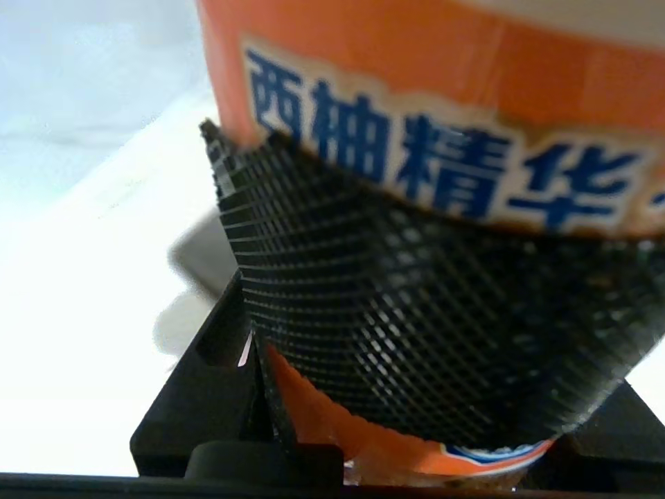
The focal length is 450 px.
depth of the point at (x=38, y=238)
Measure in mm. It's 495 millimetres away.
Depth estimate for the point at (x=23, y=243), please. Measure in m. Approximately 0.486 metres.
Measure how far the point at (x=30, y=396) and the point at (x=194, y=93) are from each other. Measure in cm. About 37.3 centimetres, straight-line.
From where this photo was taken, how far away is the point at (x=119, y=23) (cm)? It's about 42.3 centimetres away.
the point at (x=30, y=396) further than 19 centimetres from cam Yes
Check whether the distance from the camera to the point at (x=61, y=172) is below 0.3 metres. No
